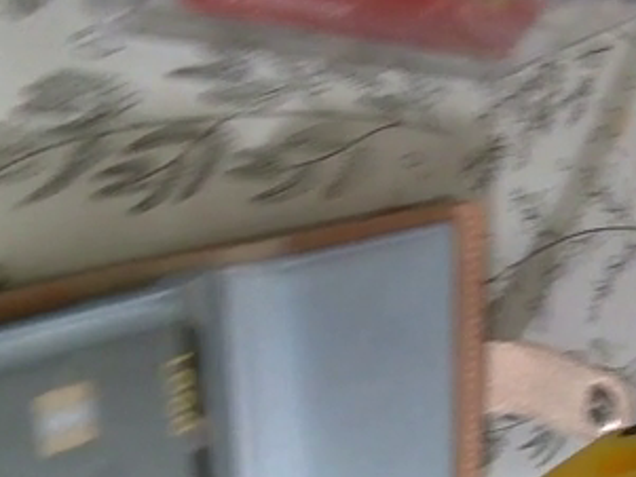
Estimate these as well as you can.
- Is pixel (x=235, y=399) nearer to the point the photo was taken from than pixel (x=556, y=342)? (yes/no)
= Yes.
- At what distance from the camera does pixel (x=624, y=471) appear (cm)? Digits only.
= 14.1
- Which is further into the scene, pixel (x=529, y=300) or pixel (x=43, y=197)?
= pixel (x=529, y=300)
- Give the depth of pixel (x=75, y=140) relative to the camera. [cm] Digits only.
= 14.7
